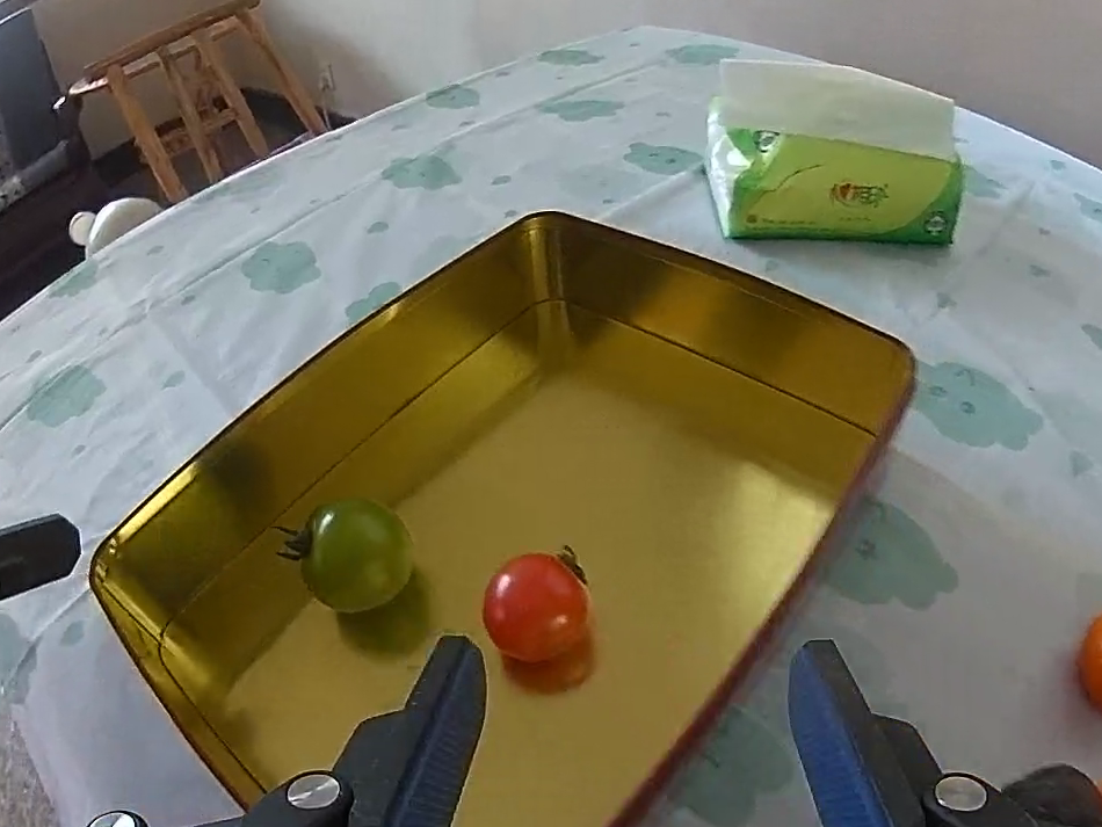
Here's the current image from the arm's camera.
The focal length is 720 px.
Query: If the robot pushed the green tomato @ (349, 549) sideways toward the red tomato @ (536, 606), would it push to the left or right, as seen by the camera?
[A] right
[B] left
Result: [A]
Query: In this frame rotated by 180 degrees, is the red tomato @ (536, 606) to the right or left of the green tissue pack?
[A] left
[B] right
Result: [B]
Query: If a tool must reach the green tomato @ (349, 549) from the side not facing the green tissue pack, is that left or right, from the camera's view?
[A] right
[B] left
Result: [B]
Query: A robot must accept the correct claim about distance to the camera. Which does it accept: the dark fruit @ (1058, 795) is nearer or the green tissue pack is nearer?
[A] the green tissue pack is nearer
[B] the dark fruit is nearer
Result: [B]
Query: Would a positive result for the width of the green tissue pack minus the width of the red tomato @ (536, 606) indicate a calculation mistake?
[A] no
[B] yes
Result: [A]
